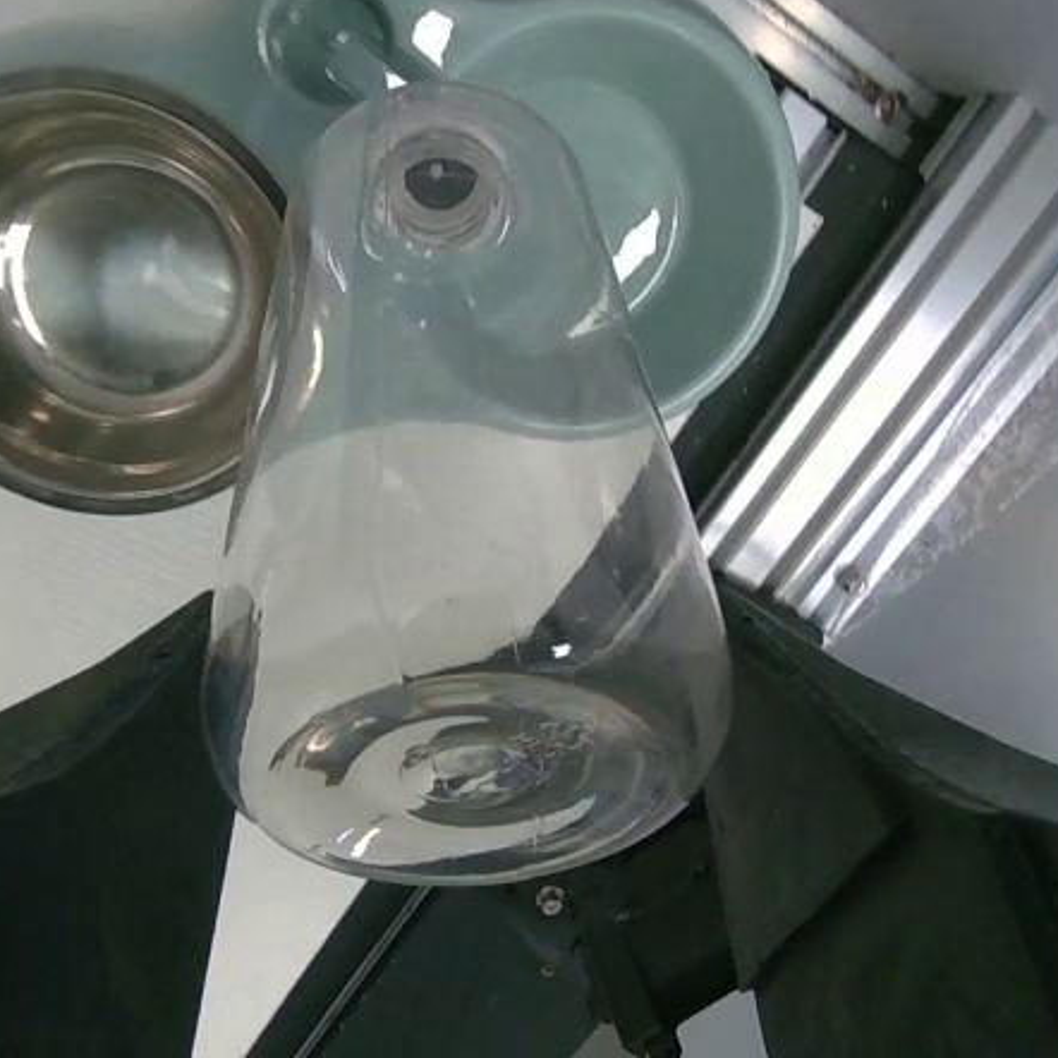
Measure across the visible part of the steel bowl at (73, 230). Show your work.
True size ≈ 12.7 cm
Opposite edges: (24, 492), (98, 75)
Apparent size = √((98 − 24)² + (492 − 75)²) = 424 px
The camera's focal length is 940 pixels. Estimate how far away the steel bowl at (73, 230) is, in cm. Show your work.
Depth = focal length × true size / apparent size = 940 × 12.7 / 424 = 28.2 cm
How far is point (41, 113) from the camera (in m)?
0.261
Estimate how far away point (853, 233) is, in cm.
37.1
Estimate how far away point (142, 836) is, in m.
0.092
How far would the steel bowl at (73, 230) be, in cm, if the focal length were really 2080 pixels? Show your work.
Depth = focal length × true size / apparent size = 2080 × 12.7 / 424 = 62.3 cm
